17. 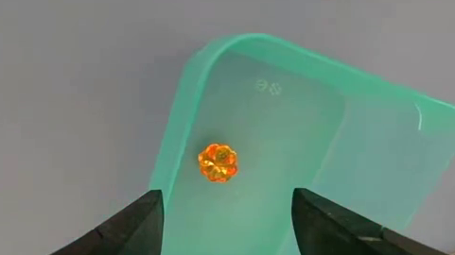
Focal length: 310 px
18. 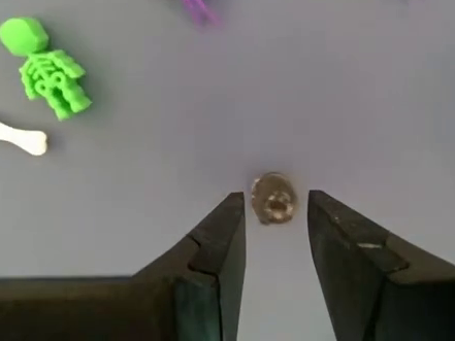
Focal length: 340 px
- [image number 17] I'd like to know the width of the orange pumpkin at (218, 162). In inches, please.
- 0.9 inches.
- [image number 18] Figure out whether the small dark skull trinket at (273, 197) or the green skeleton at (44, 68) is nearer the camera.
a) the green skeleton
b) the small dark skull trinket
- a
